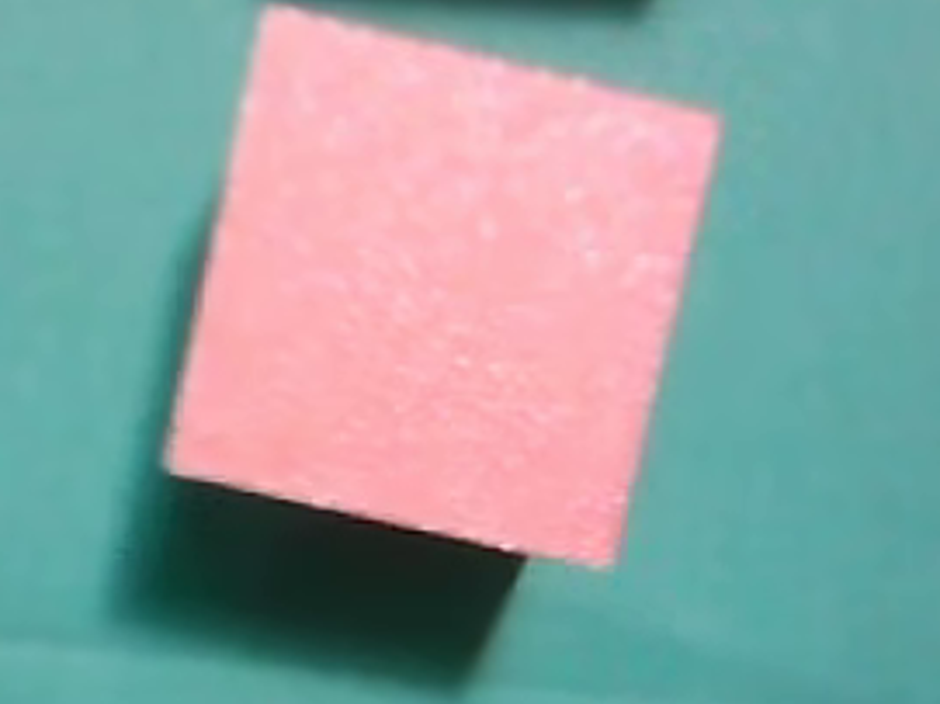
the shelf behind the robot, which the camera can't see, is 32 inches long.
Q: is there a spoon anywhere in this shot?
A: no, there's no spoon in view.
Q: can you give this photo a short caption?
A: a pink block and its dark shadow
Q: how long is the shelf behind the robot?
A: 32 inches
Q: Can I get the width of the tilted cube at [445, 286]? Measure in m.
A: About 0.030 m
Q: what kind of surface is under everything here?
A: a plain teal surface
